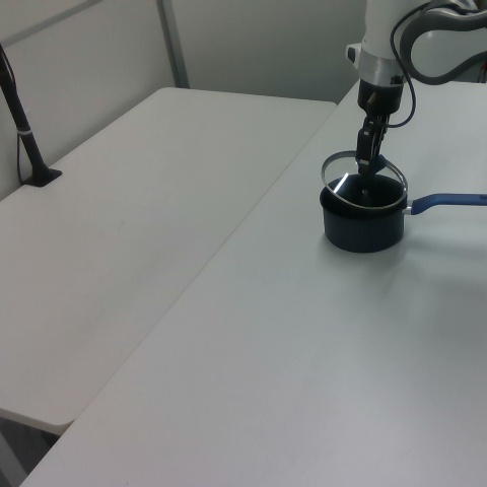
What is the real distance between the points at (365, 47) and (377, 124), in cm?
13.5
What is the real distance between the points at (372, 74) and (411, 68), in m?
0.117
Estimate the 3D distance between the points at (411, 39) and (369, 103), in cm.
18.4
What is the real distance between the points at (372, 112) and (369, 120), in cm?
1.7
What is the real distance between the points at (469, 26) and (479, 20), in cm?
1.5
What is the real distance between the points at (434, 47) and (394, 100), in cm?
18.8
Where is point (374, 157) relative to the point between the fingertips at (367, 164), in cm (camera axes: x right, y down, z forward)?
1.5, -1.6, 1.9
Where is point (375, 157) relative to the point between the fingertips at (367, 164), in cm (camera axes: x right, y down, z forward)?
1.7, -1.6, 1.8
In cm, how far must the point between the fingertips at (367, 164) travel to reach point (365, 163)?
4.9
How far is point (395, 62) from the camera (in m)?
0.985
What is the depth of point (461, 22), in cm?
84.8
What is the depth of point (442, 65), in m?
0.872
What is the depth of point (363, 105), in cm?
105.3
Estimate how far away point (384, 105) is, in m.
1.039
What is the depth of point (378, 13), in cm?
94.4
